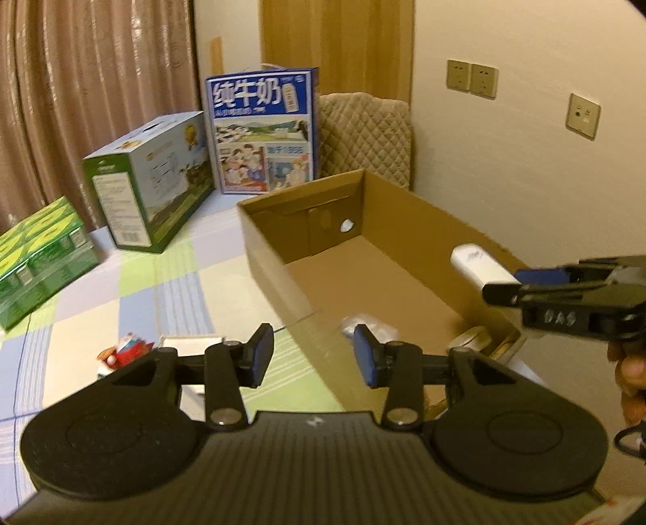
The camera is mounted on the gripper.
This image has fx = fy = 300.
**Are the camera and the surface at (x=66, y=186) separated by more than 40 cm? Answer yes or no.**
yes

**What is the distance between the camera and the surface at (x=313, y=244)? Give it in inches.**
19.0

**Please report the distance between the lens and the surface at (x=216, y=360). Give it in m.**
0.089

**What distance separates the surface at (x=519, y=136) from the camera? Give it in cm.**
60.2

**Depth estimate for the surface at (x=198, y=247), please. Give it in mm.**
521

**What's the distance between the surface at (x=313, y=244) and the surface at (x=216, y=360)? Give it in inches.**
15.7

